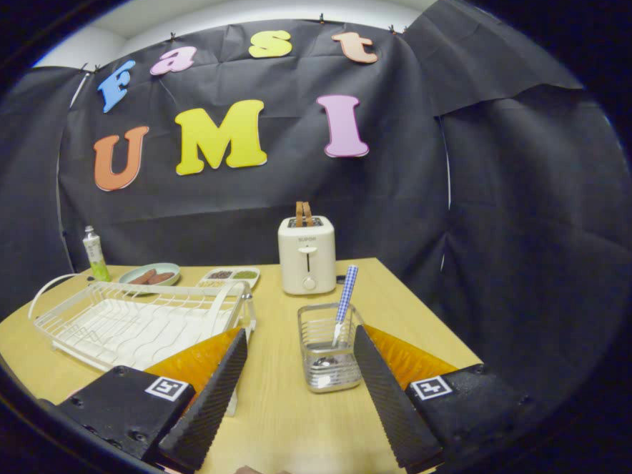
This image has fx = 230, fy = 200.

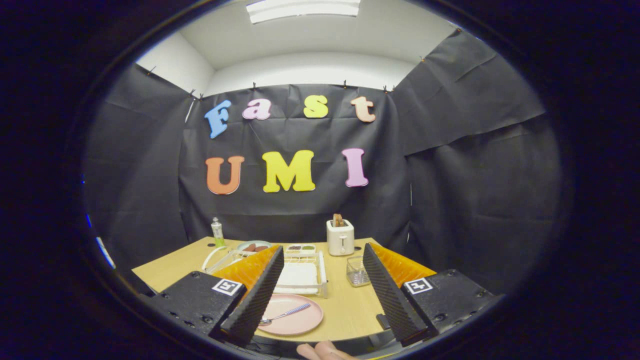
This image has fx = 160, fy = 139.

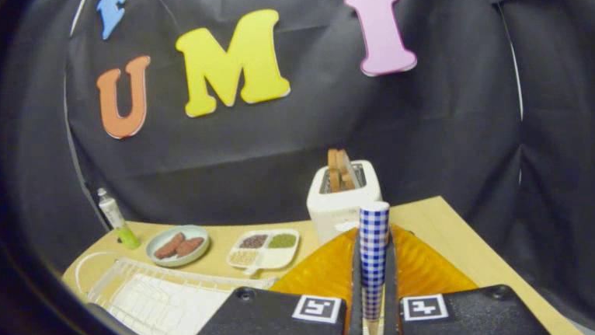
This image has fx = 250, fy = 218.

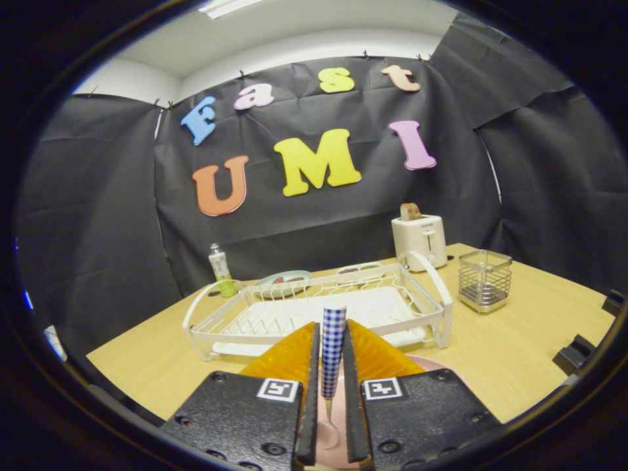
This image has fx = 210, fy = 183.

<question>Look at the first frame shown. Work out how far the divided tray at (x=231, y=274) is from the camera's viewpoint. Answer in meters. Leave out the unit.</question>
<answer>0.640</answer>
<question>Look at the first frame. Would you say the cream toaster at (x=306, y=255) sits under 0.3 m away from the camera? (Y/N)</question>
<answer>N</answer>
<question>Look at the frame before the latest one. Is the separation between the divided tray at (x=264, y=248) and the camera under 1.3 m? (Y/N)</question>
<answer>Y</answer>
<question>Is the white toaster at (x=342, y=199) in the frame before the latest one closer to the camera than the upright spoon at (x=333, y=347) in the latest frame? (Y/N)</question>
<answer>N</answer>
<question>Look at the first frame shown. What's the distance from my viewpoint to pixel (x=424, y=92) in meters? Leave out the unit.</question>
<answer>0.728</answer>
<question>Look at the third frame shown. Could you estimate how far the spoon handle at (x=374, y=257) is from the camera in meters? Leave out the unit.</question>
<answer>0.103</answer>
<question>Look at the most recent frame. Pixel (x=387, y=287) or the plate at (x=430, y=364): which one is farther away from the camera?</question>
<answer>pixel (x=387, y=287)</answer>
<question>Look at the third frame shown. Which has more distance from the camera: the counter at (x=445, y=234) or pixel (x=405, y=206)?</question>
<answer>pixel (x=405, y=206)</answer>
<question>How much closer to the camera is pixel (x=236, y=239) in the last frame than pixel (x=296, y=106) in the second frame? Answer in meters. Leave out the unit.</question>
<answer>0.157</answer>
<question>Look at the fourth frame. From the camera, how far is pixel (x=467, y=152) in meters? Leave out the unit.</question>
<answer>0.765</answer>
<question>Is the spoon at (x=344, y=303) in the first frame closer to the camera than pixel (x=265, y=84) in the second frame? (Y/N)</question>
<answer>Y</answer>
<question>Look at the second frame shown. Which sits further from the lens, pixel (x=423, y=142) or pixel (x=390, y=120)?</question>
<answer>pixel (x=390, y=120)</answer>
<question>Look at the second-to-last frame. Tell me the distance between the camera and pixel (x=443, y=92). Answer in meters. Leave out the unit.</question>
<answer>0.590</answer>
